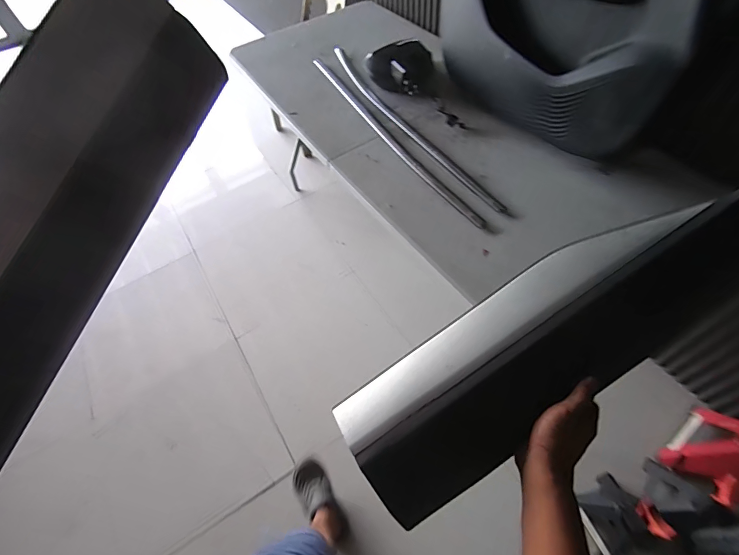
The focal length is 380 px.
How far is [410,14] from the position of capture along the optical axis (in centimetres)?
178.1

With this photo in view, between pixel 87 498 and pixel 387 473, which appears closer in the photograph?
pixel 387 473

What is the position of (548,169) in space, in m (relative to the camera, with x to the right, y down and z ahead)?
(0.500, -0.302, 1.053)

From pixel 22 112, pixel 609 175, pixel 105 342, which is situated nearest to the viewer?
pixel 22 112

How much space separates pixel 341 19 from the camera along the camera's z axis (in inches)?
69.59

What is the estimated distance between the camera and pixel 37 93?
346mm

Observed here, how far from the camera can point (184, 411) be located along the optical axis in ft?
5.51

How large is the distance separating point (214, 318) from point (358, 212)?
93.0 centimetres

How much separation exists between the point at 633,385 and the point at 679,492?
0.32 metres

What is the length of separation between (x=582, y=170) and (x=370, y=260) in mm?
890

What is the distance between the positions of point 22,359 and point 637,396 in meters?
1.59

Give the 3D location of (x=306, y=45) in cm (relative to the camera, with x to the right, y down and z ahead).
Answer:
(-26.7, -97.9, 159.5)

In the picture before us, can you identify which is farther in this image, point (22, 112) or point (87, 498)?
point (87, 498)

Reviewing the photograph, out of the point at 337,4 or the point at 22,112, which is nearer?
the point at 22,112

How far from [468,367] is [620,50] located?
84.4 cm

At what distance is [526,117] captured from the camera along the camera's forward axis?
109.1 cm

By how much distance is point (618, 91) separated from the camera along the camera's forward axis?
0.87 m

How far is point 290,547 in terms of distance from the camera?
698 mm

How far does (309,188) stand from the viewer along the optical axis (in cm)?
223.2

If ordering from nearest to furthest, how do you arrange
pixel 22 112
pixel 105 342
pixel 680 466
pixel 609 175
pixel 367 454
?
pixel 22 112 → pixel 367 454 → pixel 609 175 → pixel 680 466 → pixel 105 342

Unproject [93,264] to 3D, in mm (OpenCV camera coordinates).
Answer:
(-300, -14, 411)

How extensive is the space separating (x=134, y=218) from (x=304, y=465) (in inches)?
42.25

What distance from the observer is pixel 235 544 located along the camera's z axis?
4.080ft
